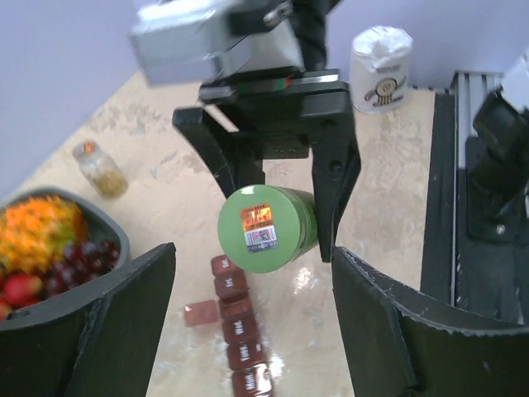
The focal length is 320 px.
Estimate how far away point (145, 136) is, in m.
0.644
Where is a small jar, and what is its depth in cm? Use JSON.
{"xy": [100, 168], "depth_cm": 50.4}
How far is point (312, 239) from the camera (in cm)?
20.1
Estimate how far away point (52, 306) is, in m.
0.079
